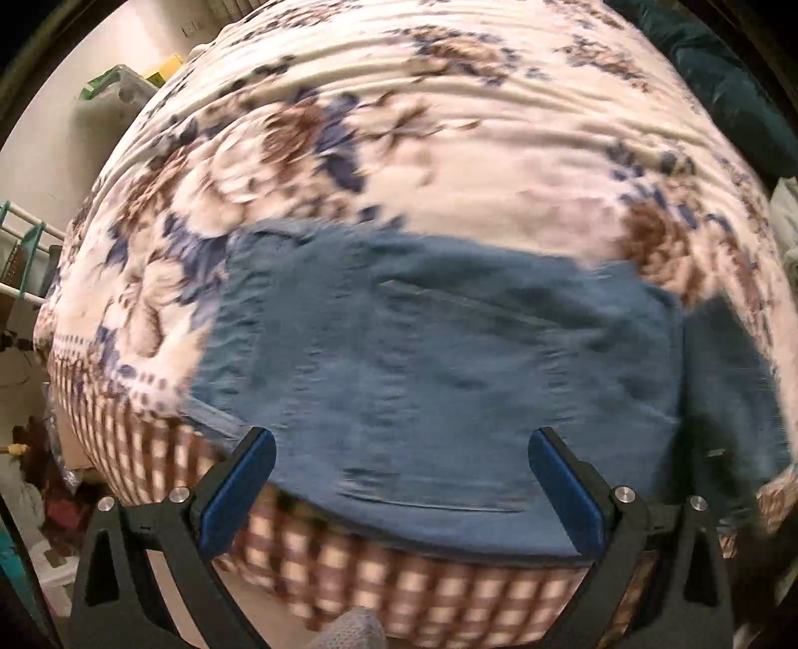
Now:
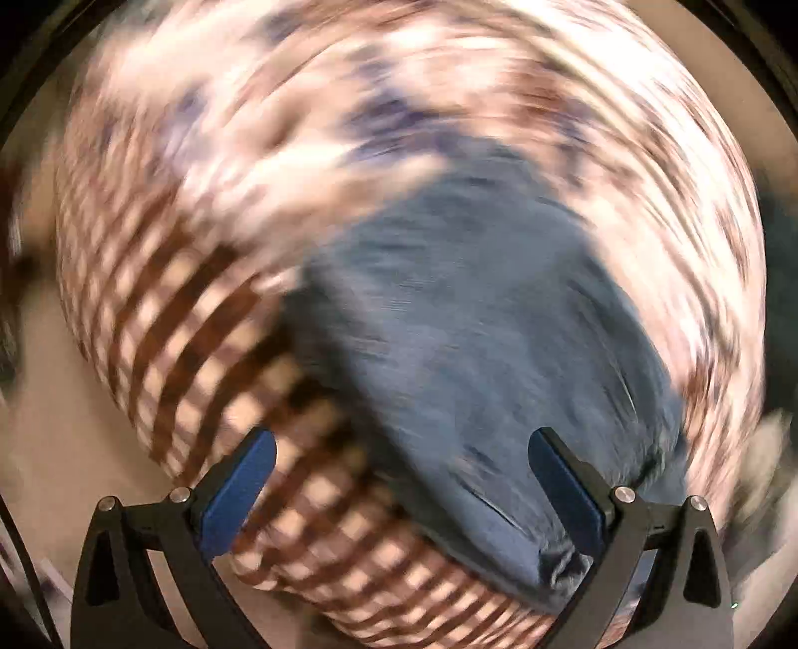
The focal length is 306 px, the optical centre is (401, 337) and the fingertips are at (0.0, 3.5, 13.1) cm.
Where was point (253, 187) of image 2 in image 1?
[160, 379]
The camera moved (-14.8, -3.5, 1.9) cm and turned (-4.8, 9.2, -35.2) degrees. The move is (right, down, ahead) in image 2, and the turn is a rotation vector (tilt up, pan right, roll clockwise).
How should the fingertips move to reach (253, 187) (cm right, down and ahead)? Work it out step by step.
Match in image 1: (160, 379)
Lens distortion: too large to triangulate
Depth by eye ≈ 17.3 cm
Right of the camera ≈ -10.1 cm
Down from the camera ≈ -10.2 cm
From the fingertips = (right, down, depth) - fingertips = (-10.1, -10.2, 17.3) - (0.0, 3.5, 13.1) = (-10.1, -13.7, 4.2) cm
Would the fingertips close on that exact spot? no
